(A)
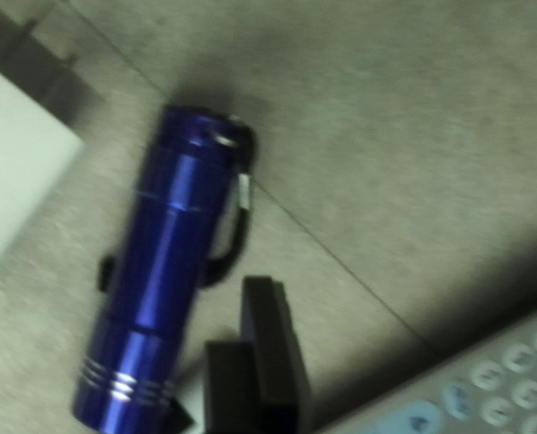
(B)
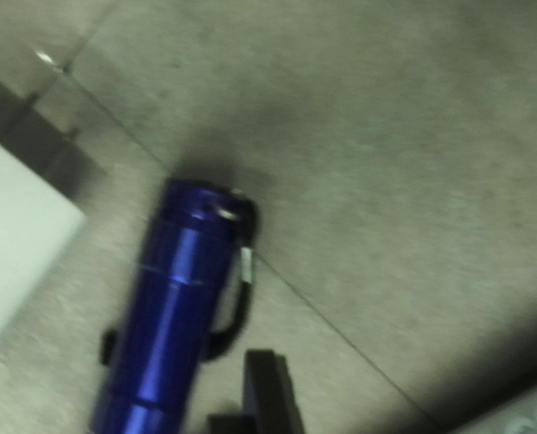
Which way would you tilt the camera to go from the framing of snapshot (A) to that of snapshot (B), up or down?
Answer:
up
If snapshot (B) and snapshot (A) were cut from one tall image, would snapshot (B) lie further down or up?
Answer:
up
